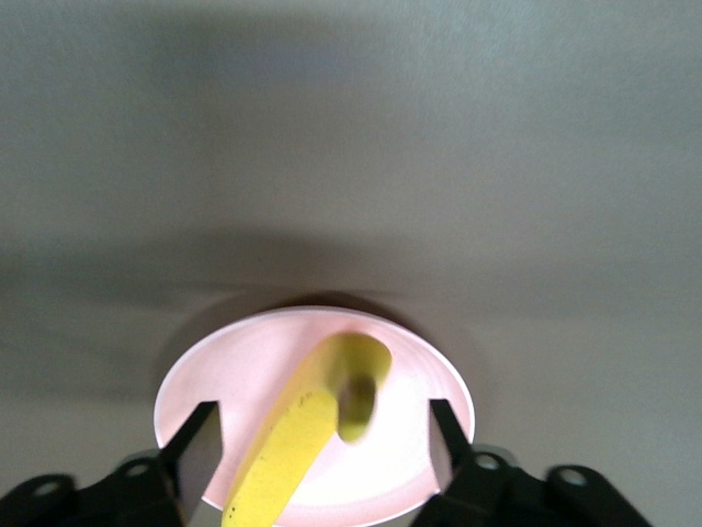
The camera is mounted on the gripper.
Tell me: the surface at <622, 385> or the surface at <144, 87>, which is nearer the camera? the surface at <144, 87>
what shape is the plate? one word round
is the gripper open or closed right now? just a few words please it's open
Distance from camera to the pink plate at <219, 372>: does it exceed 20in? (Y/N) N
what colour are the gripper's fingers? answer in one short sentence the gripper's fingers are black.
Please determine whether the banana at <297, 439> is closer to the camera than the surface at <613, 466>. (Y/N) Y
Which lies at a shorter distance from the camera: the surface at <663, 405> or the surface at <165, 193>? the surface at <165, 193>
